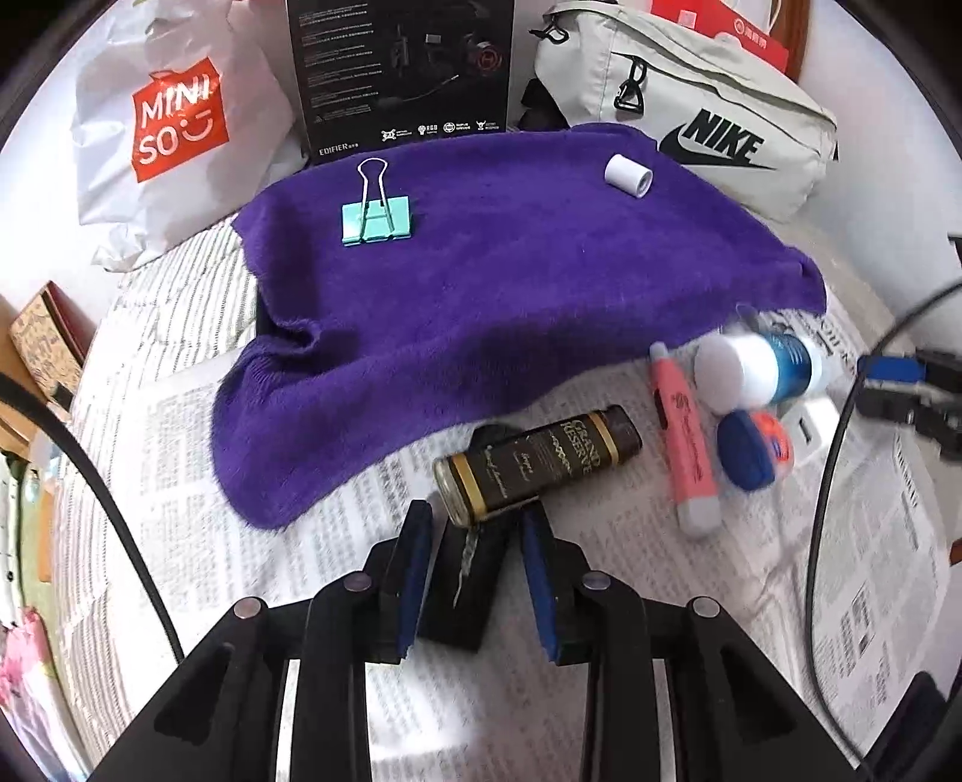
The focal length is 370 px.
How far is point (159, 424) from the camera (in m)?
0.139
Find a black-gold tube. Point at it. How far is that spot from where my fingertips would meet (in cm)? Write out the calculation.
Where the fingertips would meet: at (475, 514), depth ≈ 13.1 cm
Black-gold tube: at (486, 482), depth ≈ 11.2 cm
Forward = object depth − fingertip depth = 11.2 − 13.1 = -1.9 cm
Right of the fingertips ≈ 0.3 cm
Down from the fingertips ≈ -1.5 cm
Distance = √(forward² + right² + down²) = √((-1.9)² + 0.3² + (-1.5)²) = 2.4 cm
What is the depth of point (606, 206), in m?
0.232
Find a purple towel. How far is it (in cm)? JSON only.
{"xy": [529, 275], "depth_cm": 18.4}
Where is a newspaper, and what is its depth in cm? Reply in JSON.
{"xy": [496, 712], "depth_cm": 9.1}
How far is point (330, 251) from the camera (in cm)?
19.7
